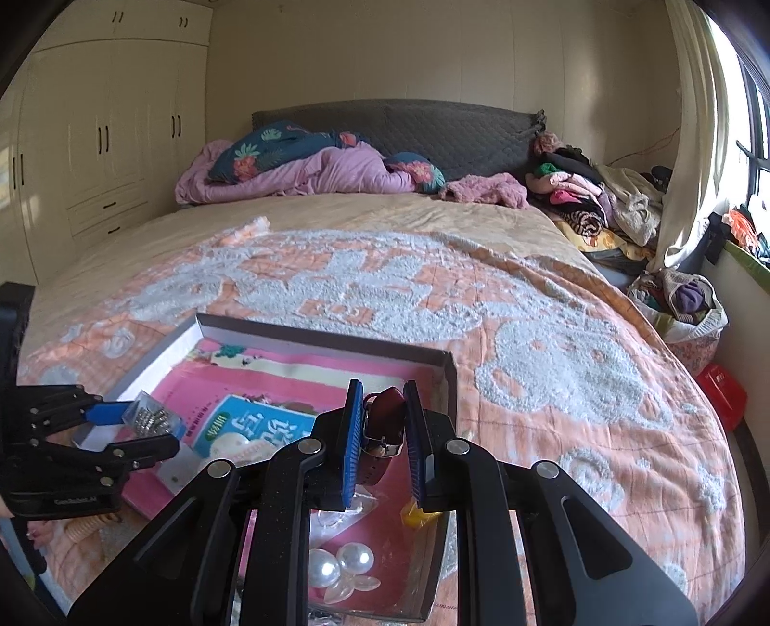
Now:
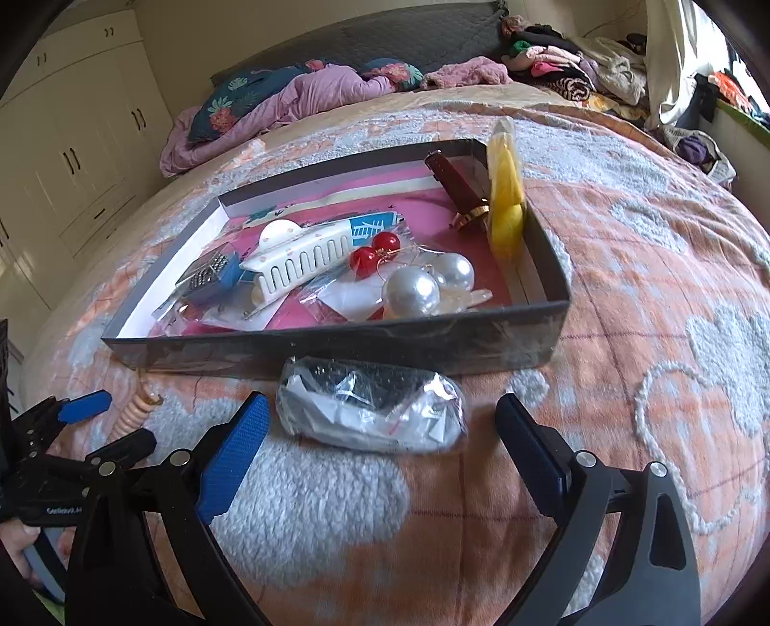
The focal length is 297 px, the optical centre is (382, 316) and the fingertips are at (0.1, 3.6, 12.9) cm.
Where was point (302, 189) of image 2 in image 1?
[274, 344]
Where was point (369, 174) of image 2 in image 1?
[337, 356]
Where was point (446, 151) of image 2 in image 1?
[418, 357]
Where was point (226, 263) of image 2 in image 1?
[173, 429]
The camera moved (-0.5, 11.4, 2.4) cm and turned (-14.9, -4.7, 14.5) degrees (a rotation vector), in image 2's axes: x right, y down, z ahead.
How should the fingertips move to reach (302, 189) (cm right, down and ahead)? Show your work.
Match in image 1: (274, 344)
Lens distortion: too large to triangulate
Depth by eye ≈ 29.3 cm
Right of the camera ≈ -8.7 cm
Down from the camera ≈ -13.7 cm
From the fingertips = (right, down, depth) - fingertips = (-8.7, -13.7, 29.3) - (0.1, 3.6, 12.9) = (-8.8, -17.3, 16.4) cm
Between the fingers? no
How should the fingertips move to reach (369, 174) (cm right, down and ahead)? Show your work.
Match in image 1: (337, 356)
Lens distortion: too large to triangulate
Depth by eye ≈ 27.5 cm
Right of the camera ≈ -1.3 cm
Down from the camera ≈ -14.3 cm
From the fingertips = (right, down, depth) - fingertips = (-1.3, -14.3, 27.5) - (0.1, 3.6, 12.9) = (-1.4, -17.9, 14.6) cm
Between the fingers? no
